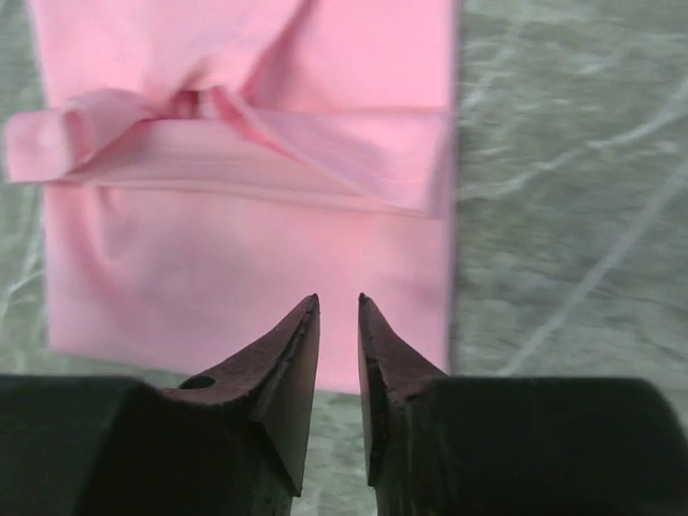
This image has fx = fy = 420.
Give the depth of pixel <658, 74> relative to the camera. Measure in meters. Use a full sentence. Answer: The distance from the camera to pixel <658, 74> comes out to 0.184 metres.
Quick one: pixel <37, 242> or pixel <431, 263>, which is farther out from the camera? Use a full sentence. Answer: Out of pixel <431, 263> and pixel <37, 242>, the one further from the camera is pixel <37, 242>.
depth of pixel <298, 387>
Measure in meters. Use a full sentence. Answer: Pixel <298, 387> has a depth from the camera of 0.100 metres.
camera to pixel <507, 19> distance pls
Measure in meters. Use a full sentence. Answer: The camera is separated from pixel <507, 19> by 0.192 metres.
